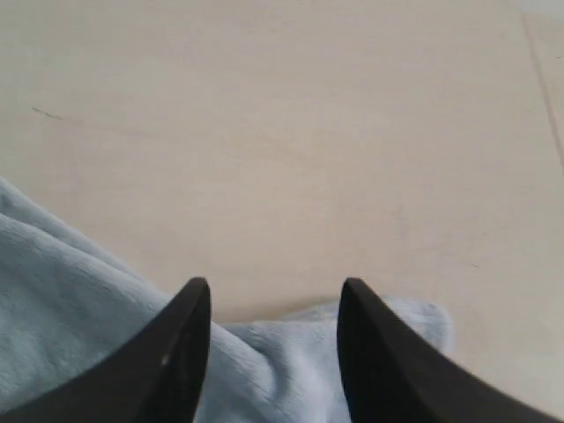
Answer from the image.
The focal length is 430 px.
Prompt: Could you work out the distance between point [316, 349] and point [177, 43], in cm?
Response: 28.5

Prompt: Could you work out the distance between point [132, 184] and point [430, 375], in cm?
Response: 28.8

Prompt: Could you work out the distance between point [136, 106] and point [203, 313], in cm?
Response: 28.9

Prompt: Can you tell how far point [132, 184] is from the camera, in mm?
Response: 325

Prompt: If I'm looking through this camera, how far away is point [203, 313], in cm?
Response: 10.1

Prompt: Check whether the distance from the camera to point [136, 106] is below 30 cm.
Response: No.

